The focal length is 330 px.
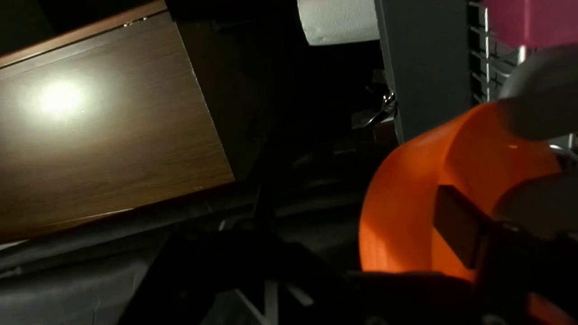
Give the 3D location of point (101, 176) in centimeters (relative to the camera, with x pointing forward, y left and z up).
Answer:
(80.2, 46.0, -3.1)

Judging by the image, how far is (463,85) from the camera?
1.554ft

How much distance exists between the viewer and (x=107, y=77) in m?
0.69

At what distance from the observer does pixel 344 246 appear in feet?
1.32

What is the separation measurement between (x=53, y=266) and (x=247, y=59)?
2.333ft

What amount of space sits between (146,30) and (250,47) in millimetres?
470

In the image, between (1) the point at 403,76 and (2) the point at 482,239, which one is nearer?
(2) the point at 482,239

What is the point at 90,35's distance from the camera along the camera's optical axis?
657 mm

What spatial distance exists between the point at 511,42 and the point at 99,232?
27.85 inches

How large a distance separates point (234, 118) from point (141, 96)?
0.21 m

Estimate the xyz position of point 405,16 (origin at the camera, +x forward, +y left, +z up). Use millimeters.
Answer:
(429, -148, 192)

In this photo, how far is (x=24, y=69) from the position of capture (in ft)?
2.33

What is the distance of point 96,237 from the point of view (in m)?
0.63

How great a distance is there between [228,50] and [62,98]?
0.40 m

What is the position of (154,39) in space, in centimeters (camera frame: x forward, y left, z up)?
(63.7, 26.3, 23.8)

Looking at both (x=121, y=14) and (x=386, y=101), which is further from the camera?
(x=121, y=14)

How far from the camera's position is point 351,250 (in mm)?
396

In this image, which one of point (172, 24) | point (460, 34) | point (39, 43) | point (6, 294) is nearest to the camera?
point (460, 34)

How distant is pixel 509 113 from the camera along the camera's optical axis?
0.448ft

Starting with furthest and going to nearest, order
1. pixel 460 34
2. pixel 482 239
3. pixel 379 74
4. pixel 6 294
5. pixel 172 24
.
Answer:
1. pixel 379 74
2. pixel 172 24
3. pixel 6 294
4. pixel 460 34
5. pixel 482 239

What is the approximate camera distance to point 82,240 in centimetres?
63.7

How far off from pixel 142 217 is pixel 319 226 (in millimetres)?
371

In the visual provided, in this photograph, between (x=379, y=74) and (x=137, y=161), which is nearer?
(x=137, y=161)
